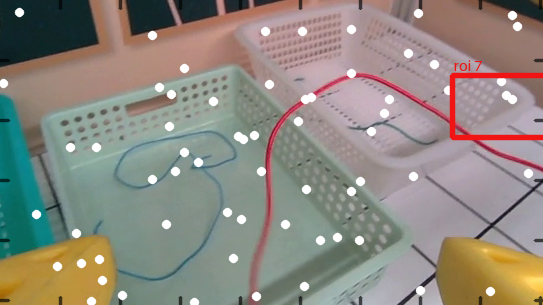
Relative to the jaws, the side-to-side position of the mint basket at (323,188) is 5.5 centimetres to the right.
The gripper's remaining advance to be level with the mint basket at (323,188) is 28.9 centimetres.
